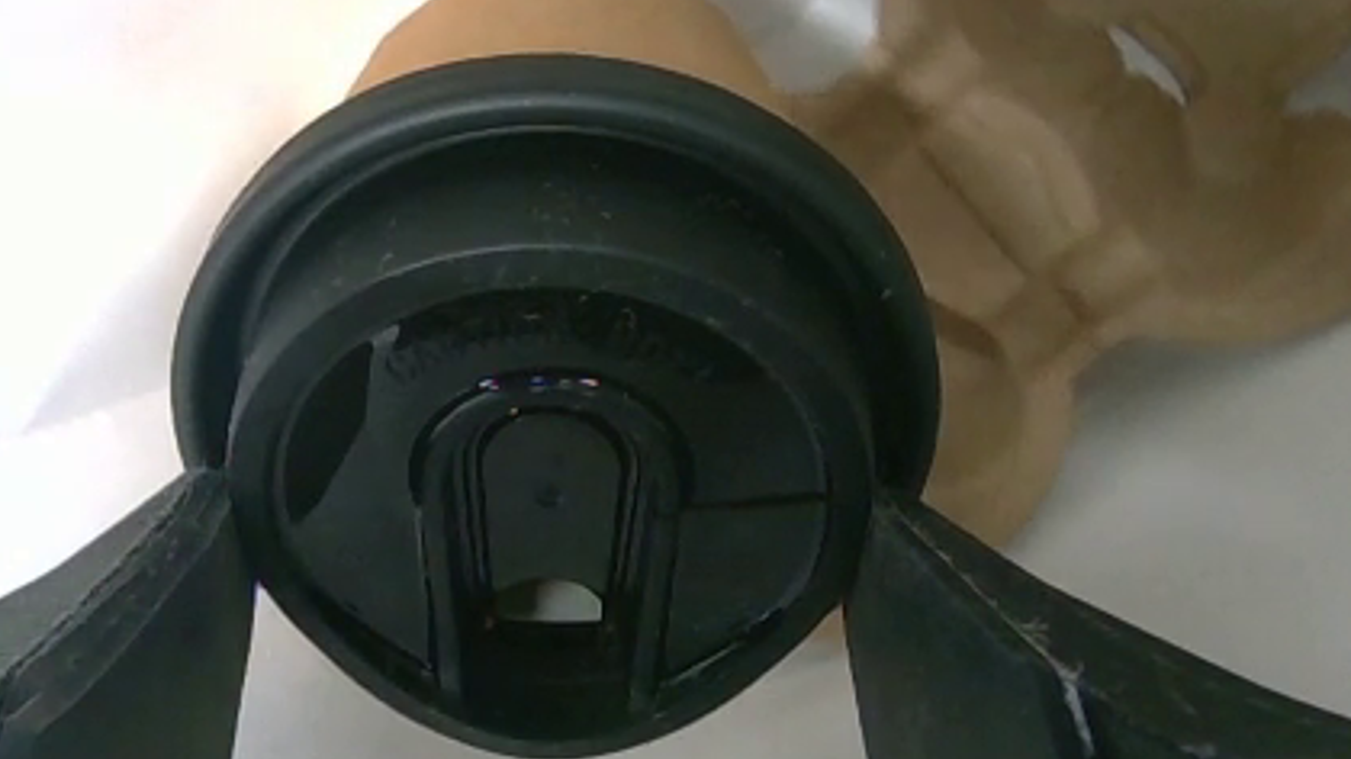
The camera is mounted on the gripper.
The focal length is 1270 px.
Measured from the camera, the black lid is 13.1 cm away.
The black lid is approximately 7.9 cm in width.
